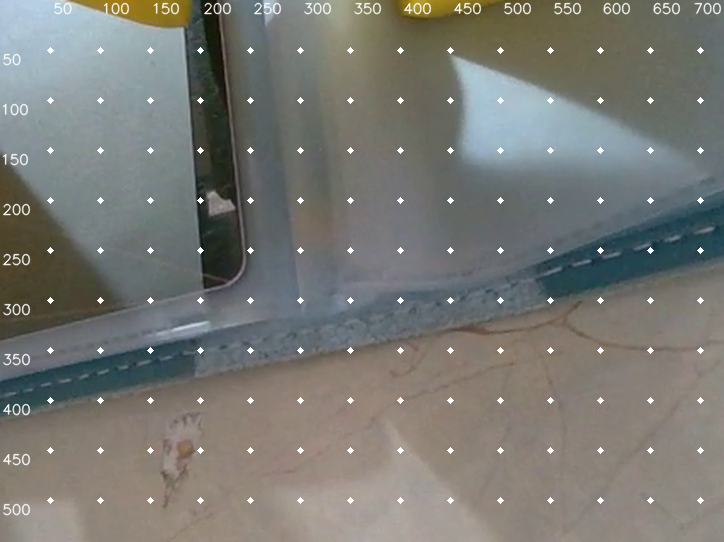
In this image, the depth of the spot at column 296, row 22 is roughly 9.3 cm.
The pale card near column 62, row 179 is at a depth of 9.6 cm.
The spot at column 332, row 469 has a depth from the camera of 7.8 cm.
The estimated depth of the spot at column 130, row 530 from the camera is 8.2 cm.
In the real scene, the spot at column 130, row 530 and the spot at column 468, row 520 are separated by 4.1 cm, point to point.
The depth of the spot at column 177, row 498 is 8.1 cm.
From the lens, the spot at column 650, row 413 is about 7.2 cm away.
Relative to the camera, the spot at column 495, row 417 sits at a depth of 7.5 cm.
